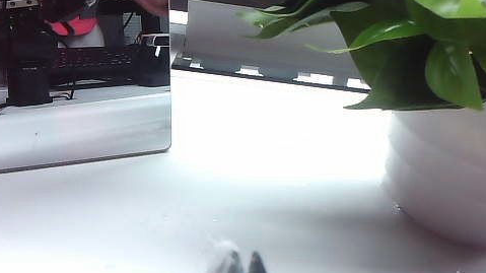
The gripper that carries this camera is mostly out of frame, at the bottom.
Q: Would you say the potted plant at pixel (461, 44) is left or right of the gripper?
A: Right.
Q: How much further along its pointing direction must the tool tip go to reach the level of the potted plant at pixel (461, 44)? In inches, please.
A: Approximately 5.2in.
